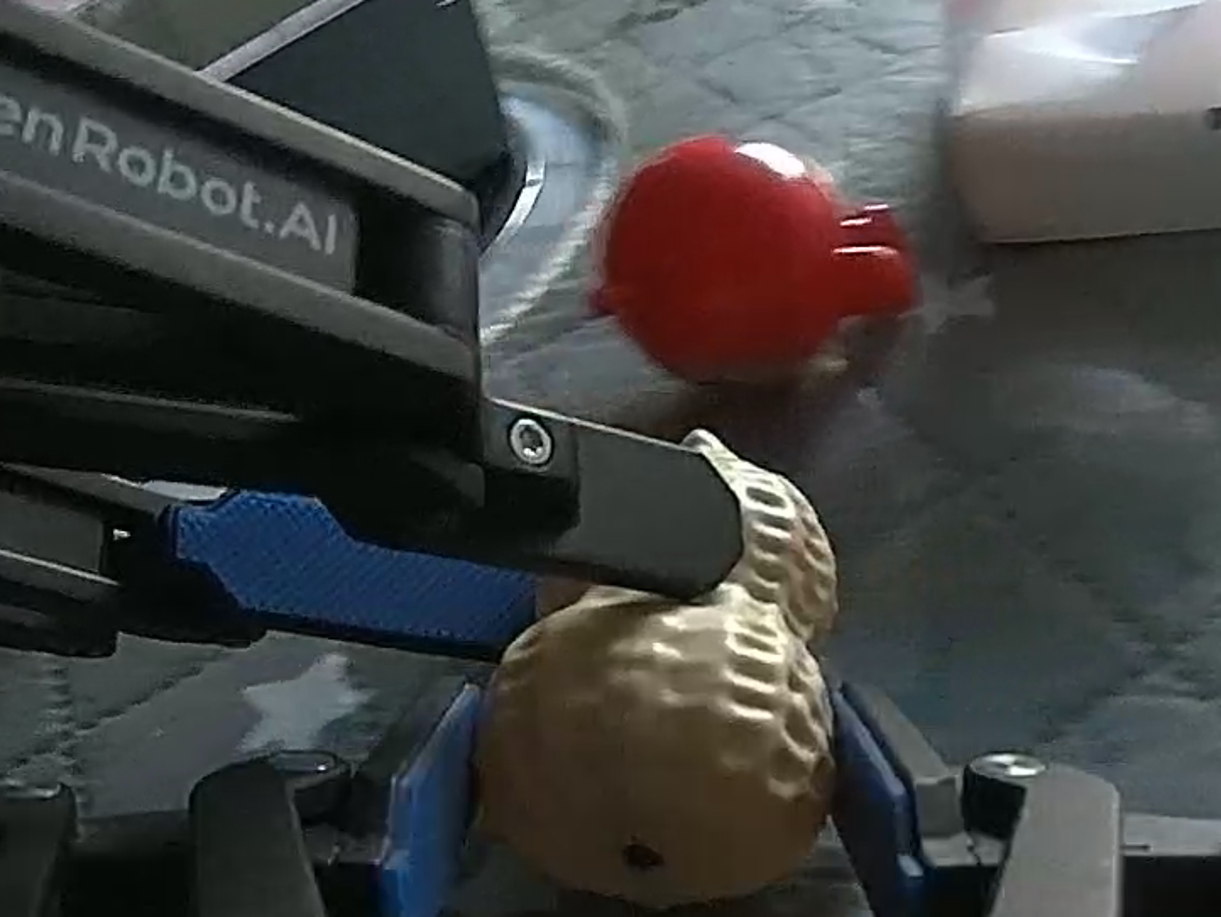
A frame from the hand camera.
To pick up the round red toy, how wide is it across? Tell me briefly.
Width-wise, the round red toy comes in at 2.0 inches.
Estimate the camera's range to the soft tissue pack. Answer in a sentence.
The camera sees the soft tissue pack at a depth of 9.4 inches.
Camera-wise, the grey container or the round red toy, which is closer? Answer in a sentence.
Comparing how far the grey container and the round red toy are from the camera, the nearer is the round red toy.
